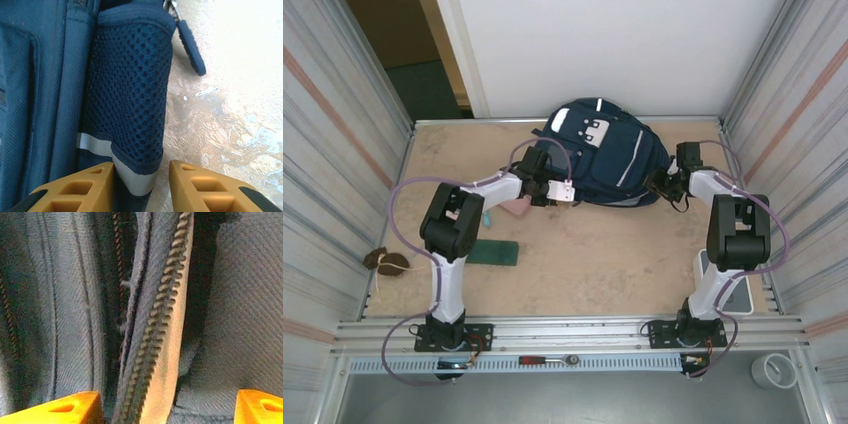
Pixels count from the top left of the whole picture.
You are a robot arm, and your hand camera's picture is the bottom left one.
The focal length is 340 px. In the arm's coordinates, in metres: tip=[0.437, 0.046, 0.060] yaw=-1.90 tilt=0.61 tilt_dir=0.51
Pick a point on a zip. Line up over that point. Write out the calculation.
Zip: at (169, 278)
Where the gripper would land: (169, 406)
Offset right in the picture ≈ 0.007 m
Offset up in the picture ≈ 0.036 m
Picture right, in the arm's axes = (cos(yaw), sin(yaw)) = (cos(-1.90), sin(-1.90)) = (-0.323, -0.946)
Picture up, in the arm's axes = (-sin(yaw), cos(yaw)) = (0.946, -0.323)
Move = offset right * picture right + offset up * picture up = 0.007 * (-0.323, -0.946) + 0.036 * (0.946, -0.323) = (0.032, -0.018) m
Target = tip + move = (0.437, 0.046) + (0.032, -0.018) = (0.469, 0.028) m
Length of the move = sqrt(0.032^2 + (-0.018)^2) = 0.037 m
Already lined up (within 0.02 m)? 0.037 >= 0.02, so no
